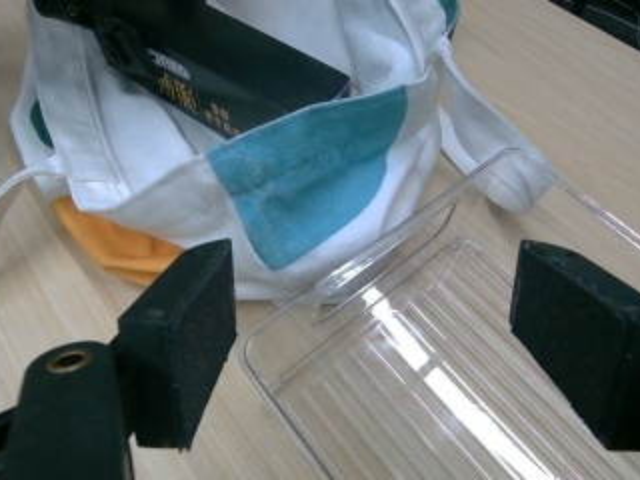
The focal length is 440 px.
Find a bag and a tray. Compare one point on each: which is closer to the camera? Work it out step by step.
Bag: at (299, 189), depth ~ 19.3 cm
Tray: at (409, 393), depth ~ 21.5 cm
Comparison: 19.3 < 21.5
Answer: bag
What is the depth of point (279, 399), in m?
0.209
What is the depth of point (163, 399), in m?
0.068
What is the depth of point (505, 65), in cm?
36.5
